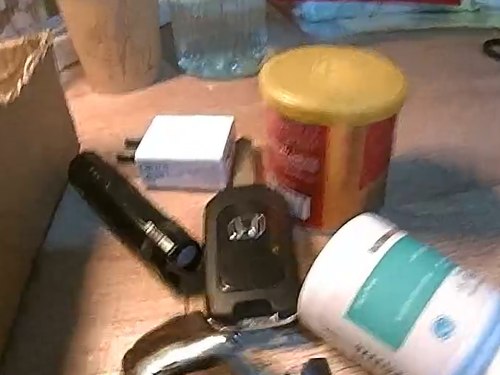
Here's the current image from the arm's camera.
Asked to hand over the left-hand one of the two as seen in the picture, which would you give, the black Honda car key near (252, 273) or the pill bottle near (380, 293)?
the black Honda car key

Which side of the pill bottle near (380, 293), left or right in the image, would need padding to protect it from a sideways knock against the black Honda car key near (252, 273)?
left

